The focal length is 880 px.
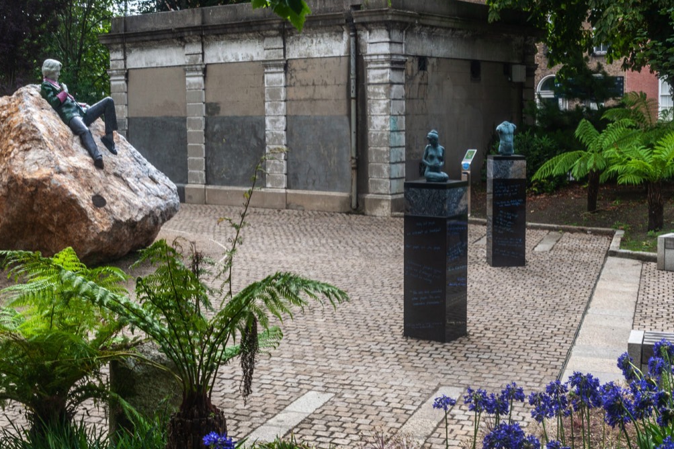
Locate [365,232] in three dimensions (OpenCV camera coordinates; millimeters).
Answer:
(534, 146, 16625)

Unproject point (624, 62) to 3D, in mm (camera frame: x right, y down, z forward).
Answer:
(7405, -4163, 22639)

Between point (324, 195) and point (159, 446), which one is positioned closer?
point (159, 446)

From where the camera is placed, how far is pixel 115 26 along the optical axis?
22.5 m

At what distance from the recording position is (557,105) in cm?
2158

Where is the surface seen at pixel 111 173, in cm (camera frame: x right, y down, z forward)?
(-333, -76, 1287)

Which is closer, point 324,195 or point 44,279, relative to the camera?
point 44,279

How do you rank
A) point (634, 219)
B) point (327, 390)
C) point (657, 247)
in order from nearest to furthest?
point (327, 390), point (657, 247), point (634, 219)

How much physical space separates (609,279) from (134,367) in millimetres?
8281

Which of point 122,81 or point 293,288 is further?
point 122,81

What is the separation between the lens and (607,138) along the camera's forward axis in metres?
16.8

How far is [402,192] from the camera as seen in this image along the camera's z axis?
18.7 meters

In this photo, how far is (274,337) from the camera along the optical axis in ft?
17.0

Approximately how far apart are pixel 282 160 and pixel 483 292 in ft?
29.8

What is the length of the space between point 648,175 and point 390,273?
203 inches

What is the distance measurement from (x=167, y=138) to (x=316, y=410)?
54.5ft

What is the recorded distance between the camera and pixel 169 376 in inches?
209

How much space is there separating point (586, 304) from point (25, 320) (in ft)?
23.4

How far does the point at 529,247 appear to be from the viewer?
49.0ft

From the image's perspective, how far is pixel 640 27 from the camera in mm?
19593

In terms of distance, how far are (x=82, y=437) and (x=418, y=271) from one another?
4.65 metres

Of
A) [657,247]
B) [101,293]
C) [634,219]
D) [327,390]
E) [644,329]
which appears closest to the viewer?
[101,293]

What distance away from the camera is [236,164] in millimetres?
21099
